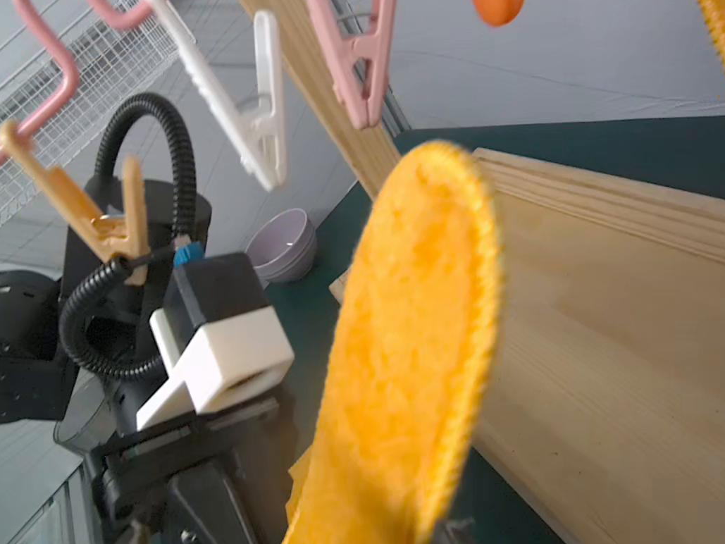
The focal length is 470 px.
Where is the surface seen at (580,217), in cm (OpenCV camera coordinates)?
(20.8, -4.9, 51.3)

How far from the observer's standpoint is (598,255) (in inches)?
18.53

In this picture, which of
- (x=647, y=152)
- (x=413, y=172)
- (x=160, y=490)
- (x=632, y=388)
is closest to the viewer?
(x=413, y=172)

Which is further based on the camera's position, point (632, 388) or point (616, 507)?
point (632, 388)

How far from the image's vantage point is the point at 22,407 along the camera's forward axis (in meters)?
0.220

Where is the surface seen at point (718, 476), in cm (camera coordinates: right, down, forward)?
(20.6, 11.4, 31.9)

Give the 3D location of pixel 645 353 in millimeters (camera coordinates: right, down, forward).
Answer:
(203, 57, 390)

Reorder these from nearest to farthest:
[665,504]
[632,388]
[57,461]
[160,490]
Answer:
[160,490], [665,504], [632,388], [57,461]

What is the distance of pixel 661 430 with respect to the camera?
348 mm

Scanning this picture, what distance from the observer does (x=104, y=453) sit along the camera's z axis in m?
0.191

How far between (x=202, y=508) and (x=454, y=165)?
164 mm

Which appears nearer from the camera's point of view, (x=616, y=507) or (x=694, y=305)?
(x=616, y=507)

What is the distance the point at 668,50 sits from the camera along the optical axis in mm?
521

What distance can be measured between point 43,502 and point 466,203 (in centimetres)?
82.2

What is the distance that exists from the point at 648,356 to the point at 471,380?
1.172 feet

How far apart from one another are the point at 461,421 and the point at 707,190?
19.21 inches

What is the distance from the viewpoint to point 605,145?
1.923 ft

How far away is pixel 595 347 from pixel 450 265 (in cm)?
36.4

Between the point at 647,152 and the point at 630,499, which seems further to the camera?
the point at 647,152

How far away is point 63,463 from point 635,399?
2.384 feet

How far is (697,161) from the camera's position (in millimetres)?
505

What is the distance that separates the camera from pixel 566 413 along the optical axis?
1.257ft

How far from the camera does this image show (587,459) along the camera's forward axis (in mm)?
354
